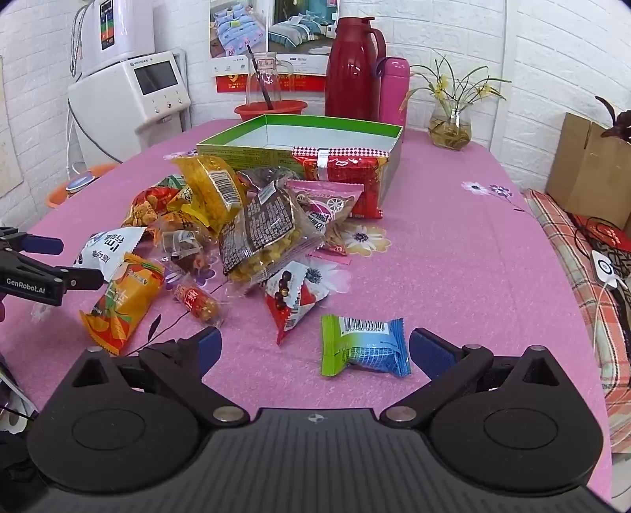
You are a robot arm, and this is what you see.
In the depth comparison of the orange packet at 122,300 and the plant vase at 450,126, the closer one is the orange packet.
The photo places the spot at pixel 133,84 at a depth of 23.8 inches.
By my estimate, the open green box at 300,136 is 21.4 inches from the camera.
